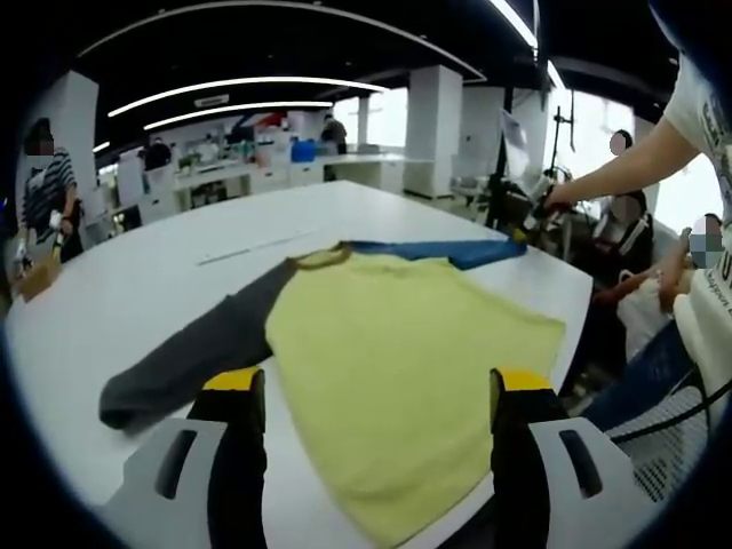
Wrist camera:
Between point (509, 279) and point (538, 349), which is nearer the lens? point (538, 349)
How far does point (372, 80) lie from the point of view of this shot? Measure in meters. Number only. 4.30
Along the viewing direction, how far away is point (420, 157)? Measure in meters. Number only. 4.03
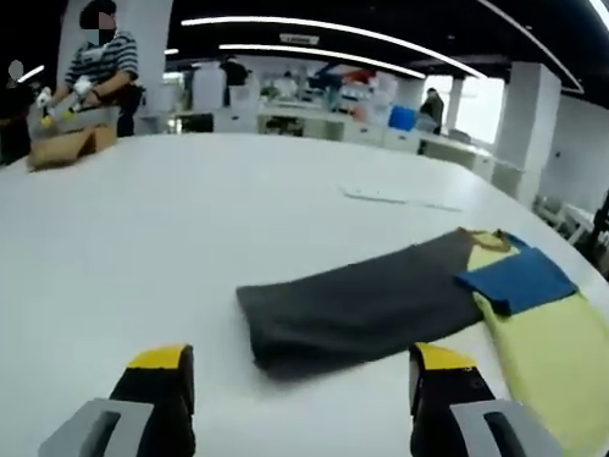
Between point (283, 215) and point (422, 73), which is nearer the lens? point (283, 215)
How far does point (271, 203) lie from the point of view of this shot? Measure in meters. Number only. 0.42
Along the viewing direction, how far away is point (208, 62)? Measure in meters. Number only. 1.88
